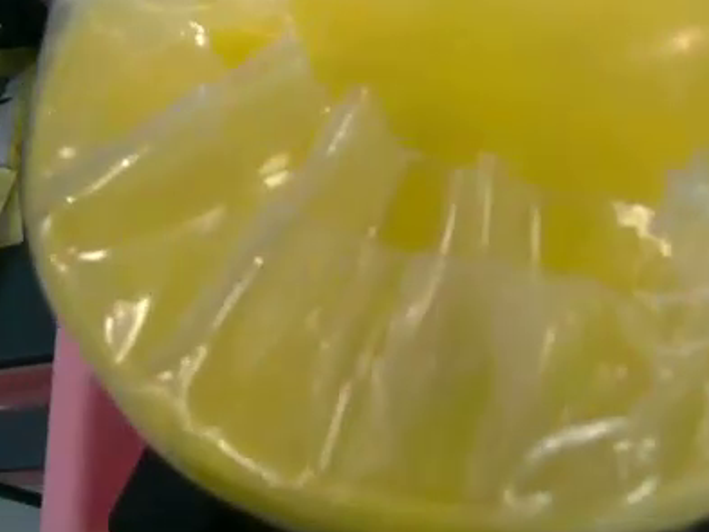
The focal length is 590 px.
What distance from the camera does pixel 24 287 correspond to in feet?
1.428

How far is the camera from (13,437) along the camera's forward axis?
2.914 feet

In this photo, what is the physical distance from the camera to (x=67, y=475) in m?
0.137

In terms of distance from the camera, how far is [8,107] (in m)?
0.476

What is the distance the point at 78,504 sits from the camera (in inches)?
5.35

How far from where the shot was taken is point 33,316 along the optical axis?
42.4cm

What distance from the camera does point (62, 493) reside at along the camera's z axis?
0.136 meters
